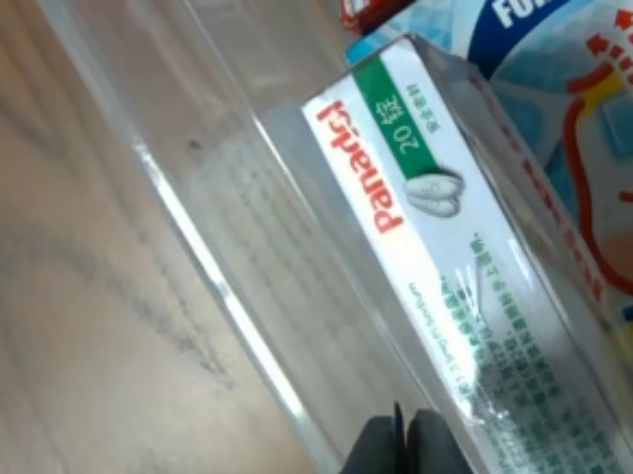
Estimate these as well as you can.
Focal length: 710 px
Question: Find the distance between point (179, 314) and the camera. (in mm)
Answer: 230 millimetres

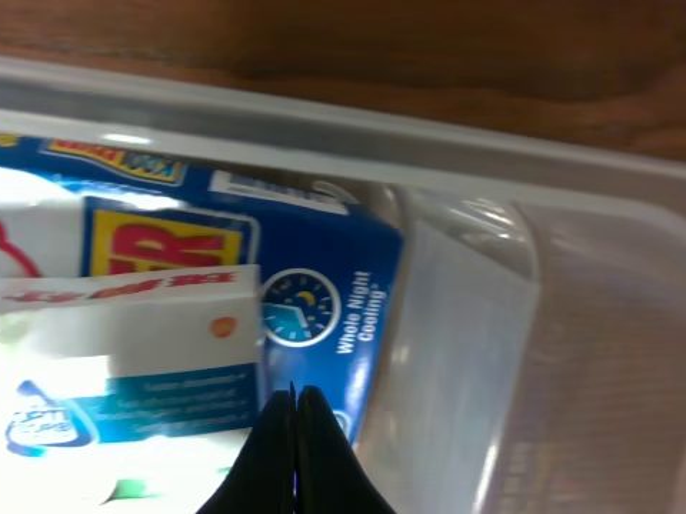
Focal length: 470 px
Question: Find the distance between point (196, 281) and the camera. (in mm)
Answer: 100 millimetres

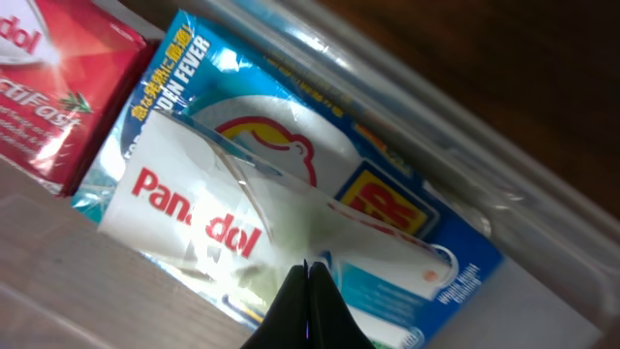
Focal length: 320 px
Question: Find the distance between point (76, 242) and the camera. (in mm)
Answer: 177 millimetres

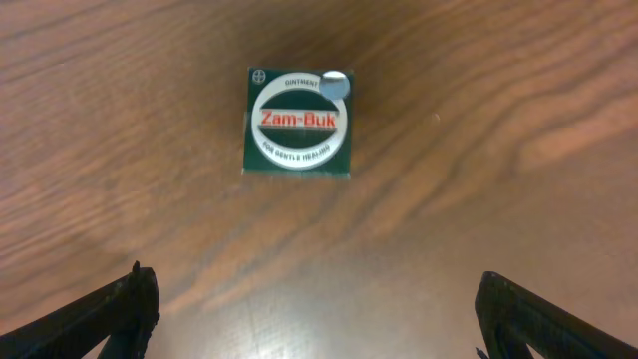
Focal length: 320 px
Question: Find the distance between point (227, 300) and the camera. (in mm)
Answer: 211 millimetres

